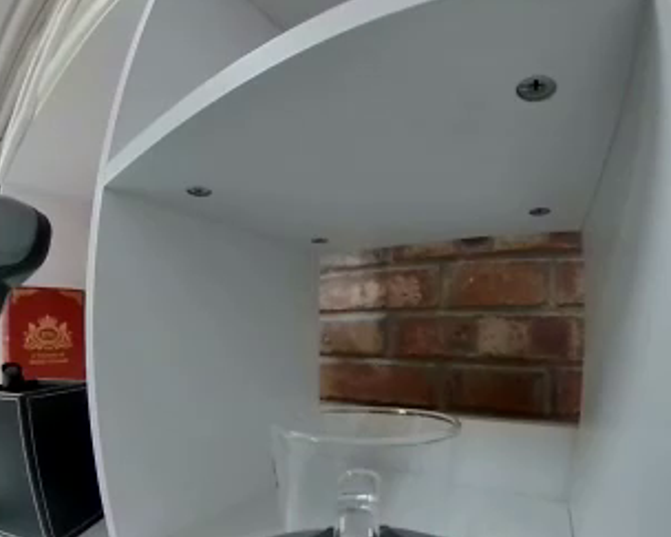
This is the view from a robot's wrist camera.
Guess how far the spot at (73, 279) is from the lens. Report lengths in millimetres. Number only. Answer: 729
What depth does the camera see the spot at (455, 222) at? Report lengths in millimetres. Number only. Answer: 258
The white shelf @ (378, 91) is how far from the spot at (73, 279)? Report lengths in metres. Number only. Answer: 0.894
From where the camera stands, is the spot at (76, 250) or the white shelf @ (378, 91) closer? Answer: white shelf @ (378, 91)
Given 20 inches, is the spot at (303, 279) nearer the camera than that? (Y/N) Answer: Y
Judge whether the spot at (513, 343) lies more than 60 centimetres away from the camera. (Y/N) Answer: N
